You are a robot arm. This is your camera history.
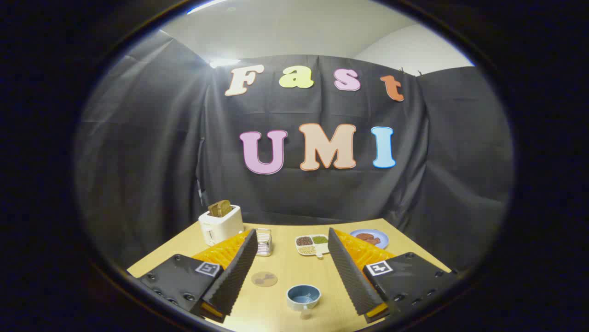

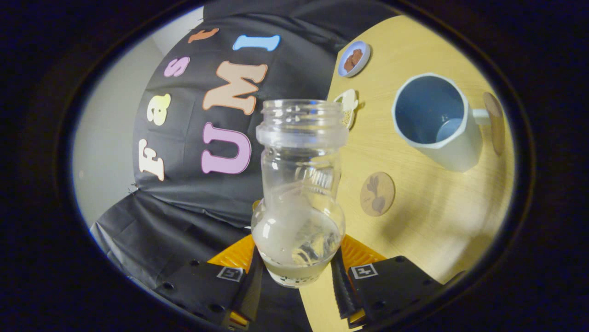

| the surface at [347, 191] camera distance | 366 mm |
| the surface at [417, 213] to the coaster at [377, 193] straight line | 103 mm |
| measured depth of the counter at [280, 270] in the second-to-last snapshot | 420 mm |
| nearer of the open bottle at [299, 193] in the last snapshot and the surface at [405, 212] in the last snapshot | the open bottle at [299, 193] in the last snapshot |
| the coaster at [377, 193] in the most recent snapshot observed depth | 253 mm |
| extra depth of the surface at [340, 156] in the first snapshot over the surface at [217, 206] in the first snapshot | 347 mm |
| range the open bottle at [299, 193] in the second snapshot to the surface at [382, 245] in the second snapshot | 220 mm |
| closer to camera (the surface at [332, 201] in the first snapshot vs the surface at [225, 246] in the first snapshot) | the surface at [225, 246] in the first snapshot |
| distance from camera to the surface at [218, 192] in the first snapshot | 909 mm |
